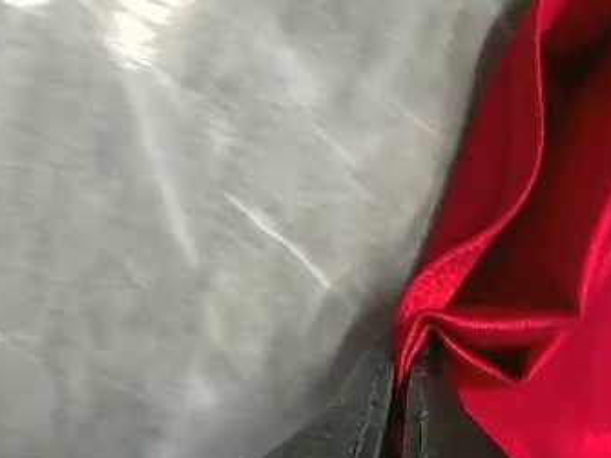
Question: the depth at the surface at x=411, y=64?
A) 15.9cm
B) 28.0cm
Answer: A) 15.9cm

Question: is the surface at x=538, y=376 nearer to camera compared to the surface at x=336, y=174
A) No
B) Yes
Answer: A) No

Question: Is the distance from the camera to the surface at x=82, y=188 greater than the distance to the surface at x=484, y=8?
A) No
B) Yes
Answer: A) No

Question: The surface at x=356, y=340 closer than 33cm to the lens?
A) Yes
B) No
Answer: A) Yes

Question: So how far away from us is the surface at x=354, y=283 in this picture?
A) 76.8cm
B) 16.2cm
C) 167.5cm
D) 35.2cm
Answer: B) 16.2cm

Question: From the surface at x=411, y=64, how far is the surface at x=538, y=376?
A) 18.3cm
B) 4.3cm
C) 2.1cm
D) 8.9cm
Answer: D) 8.9cm

Question: how far the surface at x=82, y=188 from the surface at x=336, y=174
A) 7.6cm
B) 5.0cm
Answer: B) 5.0cm

